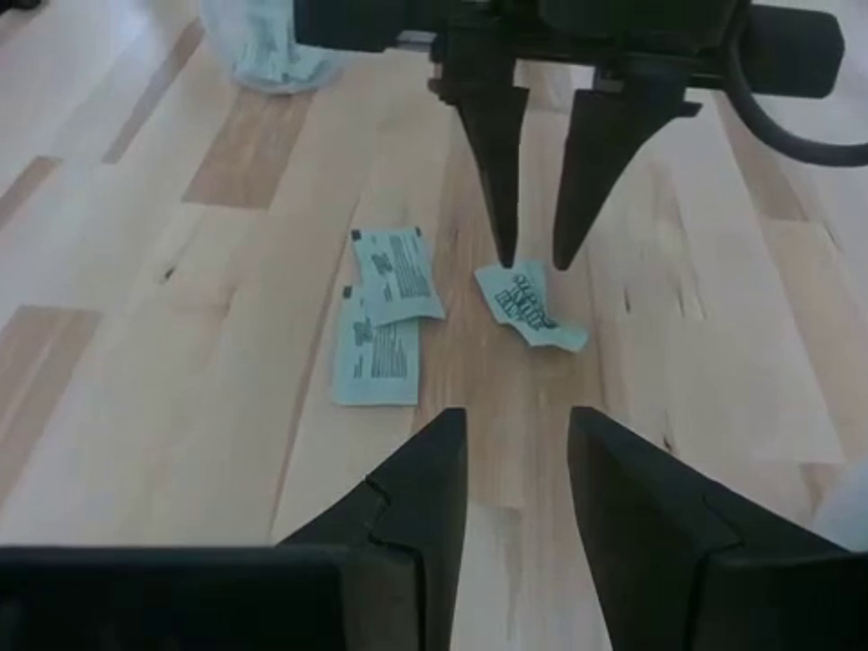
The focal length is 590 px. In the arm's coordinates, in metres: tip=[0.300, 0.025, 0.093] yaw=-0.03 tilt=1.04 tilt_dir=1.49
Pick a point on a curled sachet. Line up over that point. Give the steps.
Curled sachet: pixel (528, 302)
Where the gripper would land: (466, 590)
Gap right in the picture ≈ 0.028 m
Gap up in the picture ≈ 0.126 m
Picture right, in the arm's axes = (cos(yaw), sin(yaw)) = (cos(-0.03), sin(-0.03)) = (1.000, -0.030)
Picture up, in the arm's axes = (-sin(yaw), cos(yaw)) = (0.030, 1.000)
Move = gap right × picture right + gap up × picture up = 0.028 × (1.000, -0.030) + 0.126 × (0.030, 1.000) = (0.032, 0.125) m
New position = tip + move = (0.300, 0.025) + (0.032, 0.125) = (0.332, 0.150) m
Length of the move = √(0.032² + 0.125²) = 0.129 m
Lined up to begin with (within 0.02 m)? 0.129 ≥ 0.02, so no
